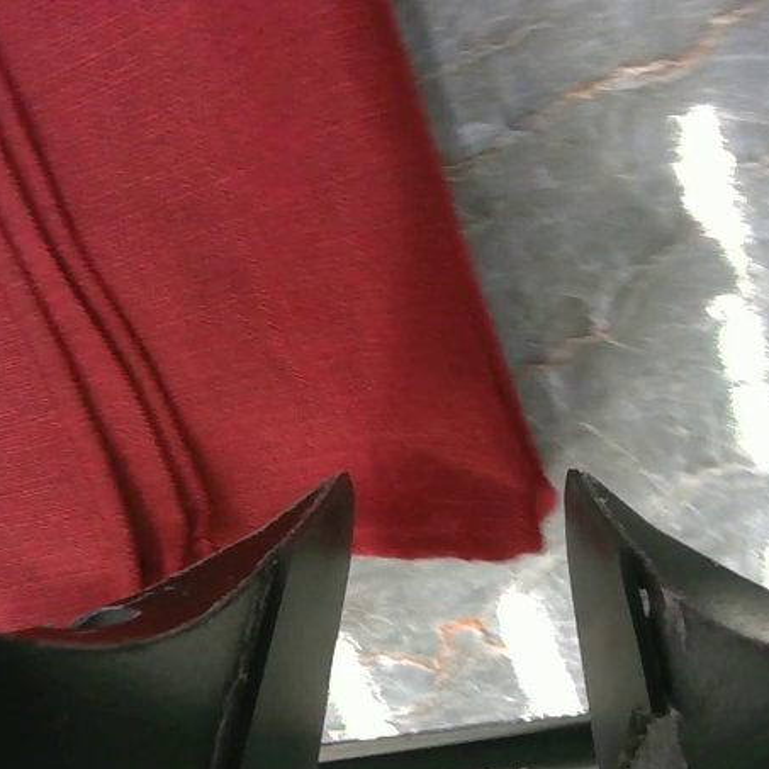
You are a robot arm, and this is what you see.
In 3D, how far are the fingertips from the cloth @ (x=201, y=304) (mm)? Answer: 76 mm.
